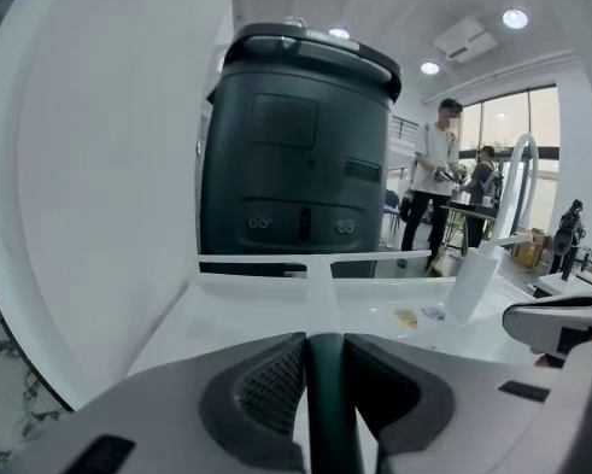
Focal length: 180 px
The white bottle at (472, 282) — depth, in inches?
About 8.0 in from the camera.

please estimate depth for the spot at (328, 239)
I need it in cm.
The depth is 48.2 cm.

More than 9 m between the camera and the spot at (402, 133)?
nope

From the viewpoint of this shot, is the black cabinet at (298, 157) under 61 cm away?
yep

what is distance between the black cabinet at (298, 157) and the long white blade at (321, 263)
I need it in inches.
13.1 in or so.

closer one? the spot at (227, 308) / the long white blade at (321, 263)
the long white blade at (321, 263)

